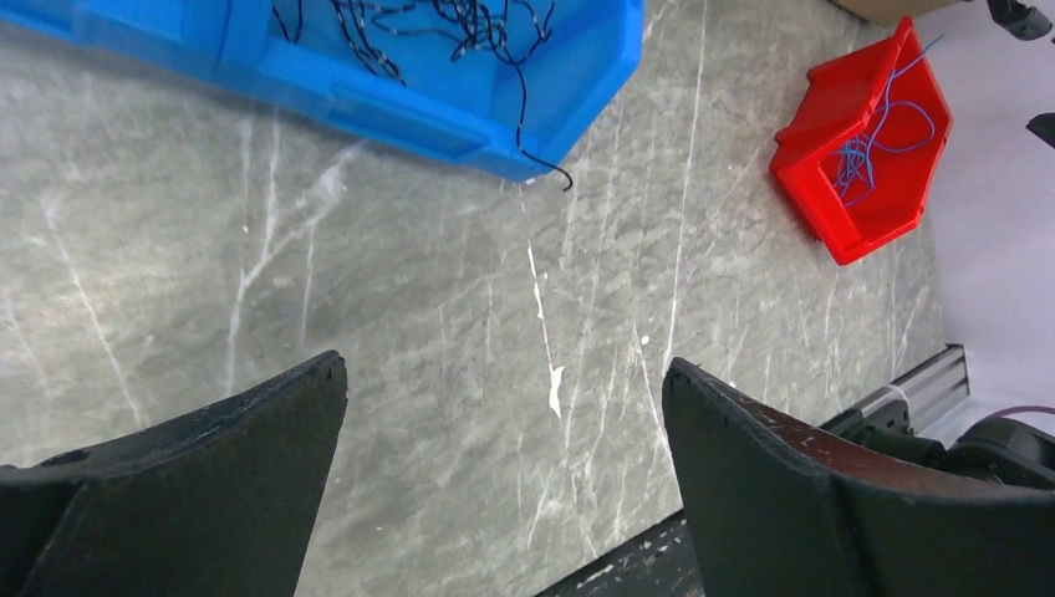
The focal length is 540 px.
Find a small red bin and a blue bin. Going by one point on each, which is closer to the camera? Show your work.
Small red bin: pixel (859, 226), depth: about 48.5 cm
Blue bin: pixel (448, 117), depth: about 24.3 cm
Compare the depths: 24.3 < 48.5
Closer: blue bin
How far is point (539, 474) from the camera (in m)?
0.336
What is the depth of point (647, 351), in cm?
38.8
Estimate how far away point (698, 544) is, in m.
0.119
